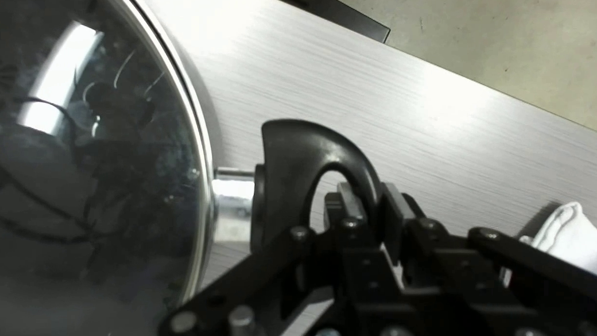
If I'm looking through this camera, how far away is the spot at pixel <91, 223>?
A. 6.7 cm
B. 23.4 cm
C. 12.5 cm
B
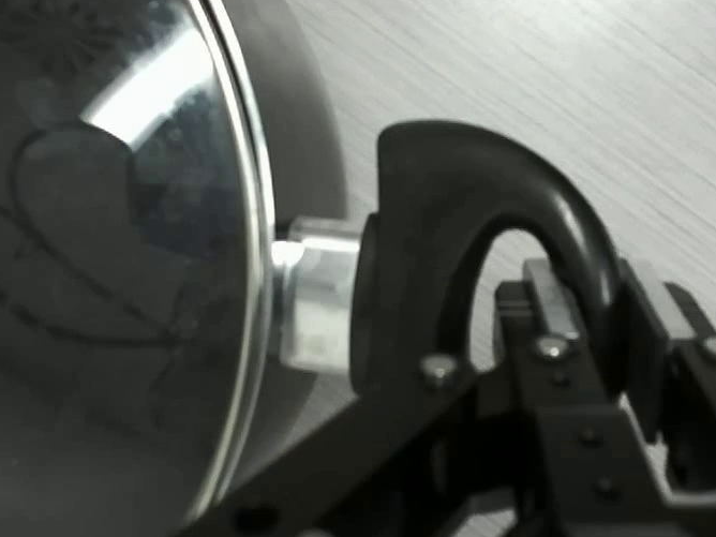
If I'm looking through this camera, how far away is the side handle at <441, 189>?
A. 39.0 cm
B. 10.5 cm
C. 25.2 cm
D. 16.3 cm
D
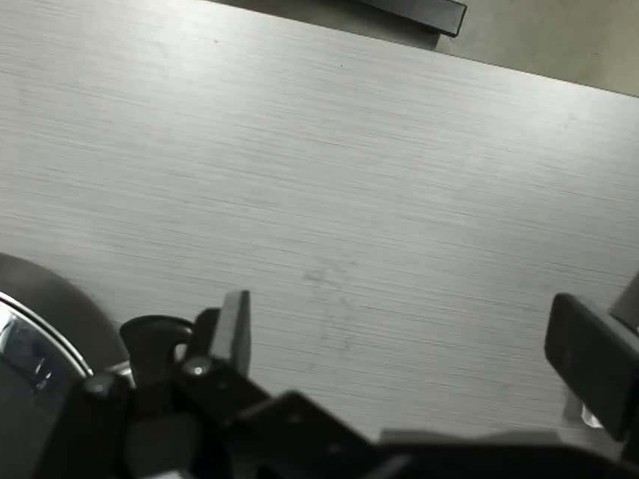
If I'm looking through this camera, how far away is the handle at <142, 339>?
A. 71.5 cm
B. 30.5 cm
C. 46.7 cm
B
